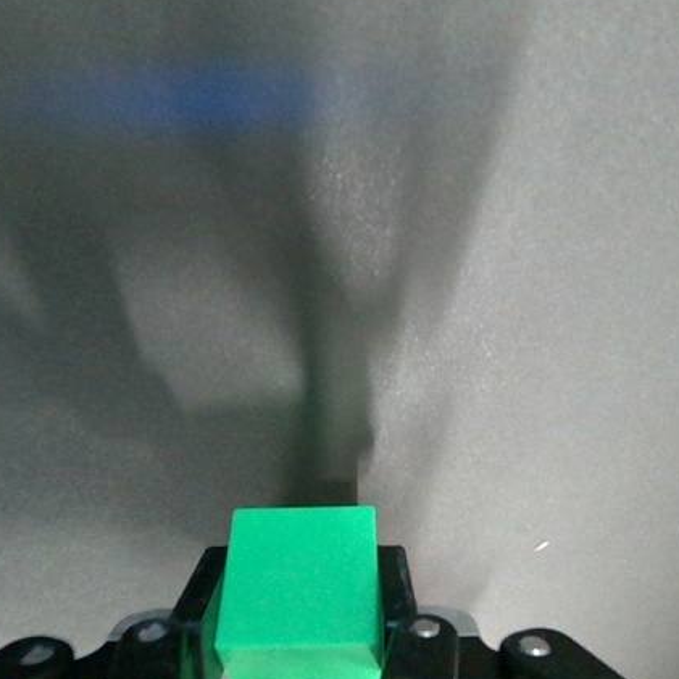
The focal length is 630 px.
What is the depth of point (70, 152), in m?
0.11
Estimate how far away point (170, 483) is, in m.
0.17
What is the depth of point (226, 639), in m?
0.12
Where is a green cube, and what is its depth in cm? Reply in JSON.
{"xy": [299, 639], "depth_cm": 12.4}
